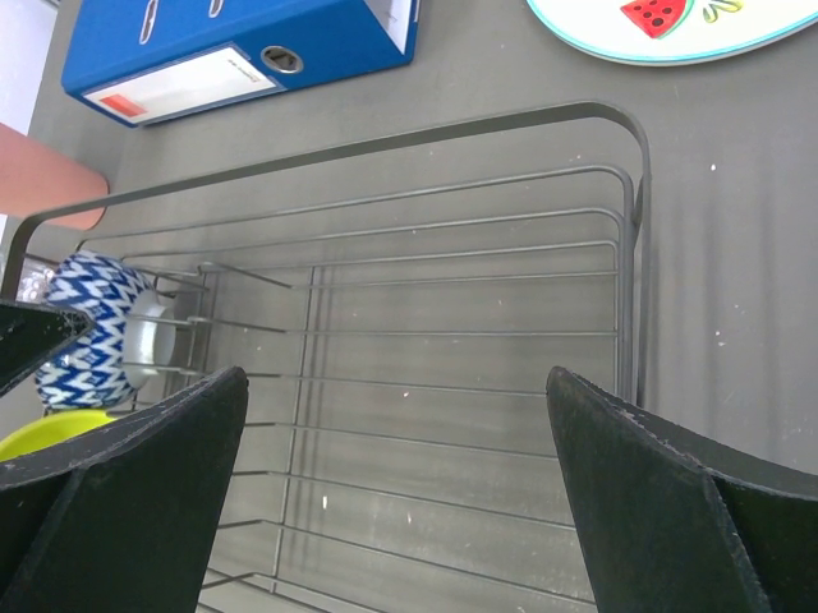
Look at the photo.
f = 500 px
(1) Is 'go left' good advice for getting the gripper to the blue binder, judging by the camera view?
Solution: yes
(2) If the gripper closed right now aiming at the blue binder, on which side of the gripper, from the camera's view, would the blue binder be left behind, left or right?
Solution: left
